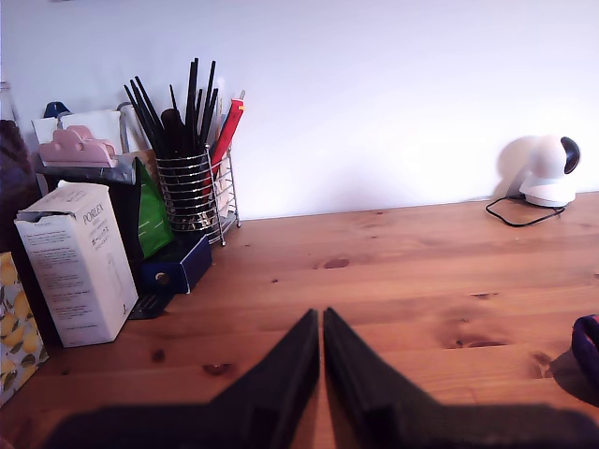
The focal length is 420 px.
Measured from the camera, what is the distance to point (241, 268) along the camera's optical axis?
2.107 ft

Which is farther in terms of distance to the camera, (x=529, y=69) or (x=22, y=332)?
(x=529, y=69)

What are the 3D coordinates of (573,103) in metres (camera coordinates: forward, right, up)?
(0.745, 0.460, 0.228)

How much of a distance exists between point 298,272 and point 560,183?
1.615 feet

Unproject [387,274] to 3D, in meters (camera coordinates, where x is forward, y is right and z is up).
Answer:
(0.587, 0.108, -0.058)

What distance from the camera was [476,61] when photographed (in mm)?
714

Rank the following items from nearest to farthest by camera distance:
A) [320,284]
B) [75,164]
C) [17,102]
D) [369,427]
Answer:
1. [369,427]
2. [75,164]
3. [320,284]
4. [17,102]

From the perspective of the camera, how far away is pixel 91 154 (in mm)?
479

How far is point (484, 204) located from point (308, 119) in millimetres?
377

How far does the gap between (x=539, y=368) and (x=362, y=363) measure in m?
0.36

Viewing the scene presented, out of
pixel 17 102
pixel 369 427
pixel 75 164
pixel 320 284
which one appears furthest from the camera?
pixel 17 102

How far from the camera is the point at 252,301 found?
1.777 ft

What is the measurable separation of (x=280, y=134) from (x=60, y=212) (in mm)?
424

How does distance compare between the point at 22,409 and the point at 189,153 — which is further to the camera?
the point at 189,153

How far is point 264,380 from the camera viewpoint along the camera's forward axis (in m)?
0.09

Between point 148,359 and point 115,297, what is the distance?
0.263ft

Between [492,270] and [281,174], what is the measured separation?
396mm

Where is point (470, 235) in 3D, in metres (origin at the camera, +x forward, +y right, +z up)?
(0.696, 0.263, -0.003)

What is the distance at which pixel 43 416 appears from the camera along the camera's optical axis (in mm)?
382

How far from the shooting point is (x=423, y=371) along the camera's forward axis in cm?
40.0

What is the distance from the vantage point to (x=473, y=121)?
753 millimetres

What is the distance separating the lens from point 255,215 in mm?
808

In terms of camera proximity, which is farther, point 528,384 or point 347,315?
point 347,315
